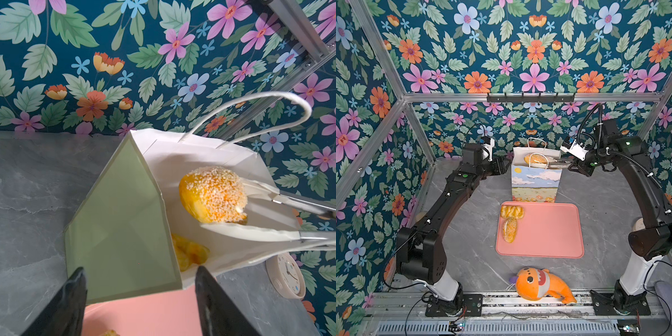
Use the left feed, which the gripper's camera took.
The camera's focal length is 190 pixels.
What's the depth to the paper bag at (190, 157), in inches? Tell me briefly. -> 9 in or so.
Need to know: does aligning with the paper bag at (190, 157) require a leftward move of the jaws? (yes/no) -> No.
